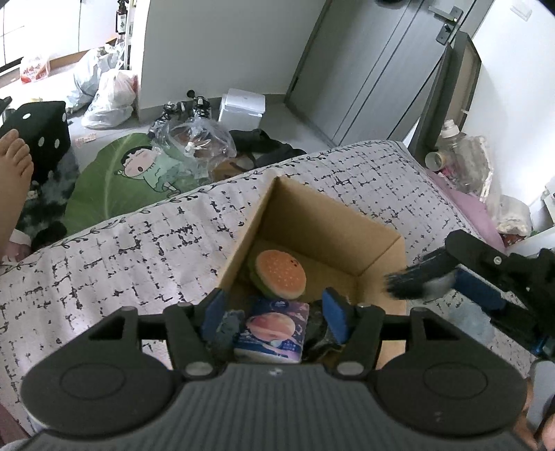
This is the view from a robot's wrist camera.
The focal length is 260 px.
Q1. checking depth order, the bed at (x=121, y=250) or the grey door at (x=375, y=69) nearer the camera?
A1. The bed.

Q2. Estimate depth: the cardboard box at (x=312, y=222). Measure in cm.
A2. 27 centimeters.

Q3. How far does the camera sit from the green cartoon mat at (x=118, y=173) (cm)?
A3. 81 centimeters.

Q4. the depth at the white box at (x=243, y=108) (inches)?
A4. 42 inches.

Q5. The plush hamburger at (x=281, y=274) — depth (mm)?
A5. 243 millimeters.

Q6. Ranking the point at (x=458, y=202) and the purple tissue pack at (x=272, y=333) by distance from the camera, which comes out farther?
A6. The point at (x=458, y=202).

